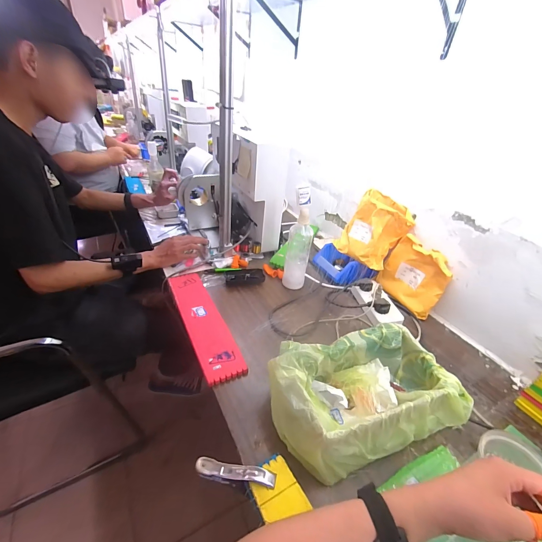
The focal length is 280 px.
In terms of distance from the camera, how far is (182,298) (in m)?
0.687

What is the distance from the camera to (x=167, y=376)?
110.9 centimetres

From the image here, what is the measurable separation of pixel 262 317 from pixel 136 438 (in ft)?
2.344

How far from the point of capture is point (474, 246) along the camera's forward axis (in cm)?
62.4

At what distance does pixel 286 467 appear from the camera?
0.399 meters

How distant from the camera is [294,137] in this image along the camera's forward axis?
1.107m

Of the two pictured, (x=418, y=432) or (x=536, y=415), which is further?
(x=536, y=415)

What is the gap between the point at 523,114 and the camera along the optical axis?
1.754 feet

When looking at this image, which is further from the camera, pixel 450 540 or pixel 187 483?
pixel 187 483

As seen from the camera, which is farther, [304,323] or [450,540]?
[304,323]

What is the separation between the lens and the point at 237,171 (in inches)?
32.35

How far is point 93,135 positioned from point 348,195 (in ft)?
4.029

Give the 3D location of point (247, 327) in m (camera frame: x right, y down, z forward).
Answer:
(-0.053, 0.129, 0.643)

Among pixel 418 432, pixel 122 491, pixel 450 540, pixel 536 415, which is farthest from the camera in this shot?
pixel 122 491

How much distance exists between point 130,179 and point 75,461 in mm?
1165

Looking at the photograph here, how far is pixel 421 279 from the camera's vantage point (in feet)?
2.349

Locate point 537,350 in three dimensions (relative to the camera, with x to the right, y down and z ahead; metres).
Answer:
(0.522, 0.156, 0.555)

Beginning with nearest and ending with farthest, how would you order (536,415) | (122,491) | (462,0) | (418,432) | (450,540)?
(450,540)
(418,432)
(536,415)
(462,0)
(122,491)

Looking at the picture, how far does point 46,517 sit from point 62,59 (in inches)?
49.25

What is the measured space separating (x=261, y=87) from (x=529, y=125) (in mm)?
1189

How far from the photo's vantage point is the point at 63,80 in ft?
2.163

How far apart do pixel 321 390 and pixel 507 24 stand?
29.22 inches

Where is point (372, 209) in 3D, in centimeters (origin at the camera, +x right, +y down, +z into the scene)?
(27.0, -16.2, 75.1)
